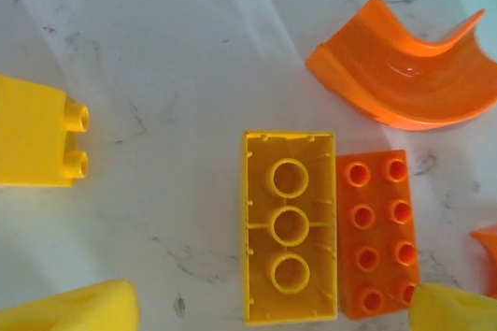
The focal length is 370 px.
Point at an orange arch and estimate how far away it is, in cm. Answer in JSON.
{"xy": [412, 76], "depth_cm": 14.2}
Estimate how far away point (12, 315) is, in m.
0.073
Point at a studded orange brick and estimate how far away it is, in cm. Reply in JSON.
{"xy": [376, 233], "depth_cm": 13.9}
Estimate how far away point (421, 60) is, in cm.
14.3
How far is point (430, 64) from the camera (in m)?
0.144
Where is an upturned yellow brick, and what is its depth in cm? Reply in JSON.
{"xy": [289, 227], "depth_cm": 12.9}
